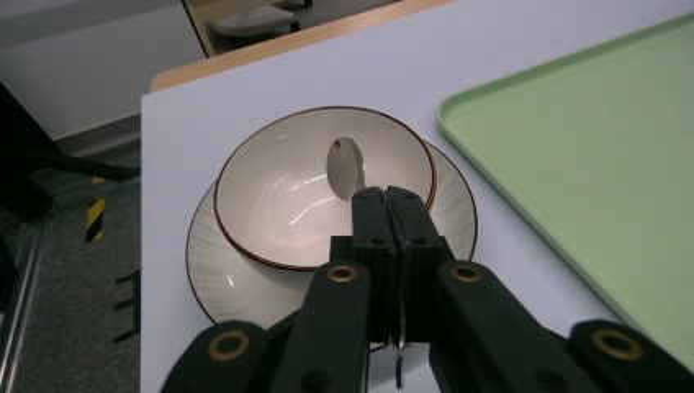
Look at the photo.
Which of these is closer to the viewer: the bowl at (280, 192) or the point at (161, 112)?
The bowl at (280, 192)
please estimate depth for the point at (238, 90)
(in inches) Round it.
15in
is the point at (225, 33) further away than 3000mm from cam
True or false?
False
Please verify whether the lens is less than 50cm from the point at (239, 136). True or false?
True
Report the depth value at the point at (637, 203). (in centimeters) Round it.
23cm
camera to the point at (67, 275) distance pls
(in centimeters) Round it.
102cm
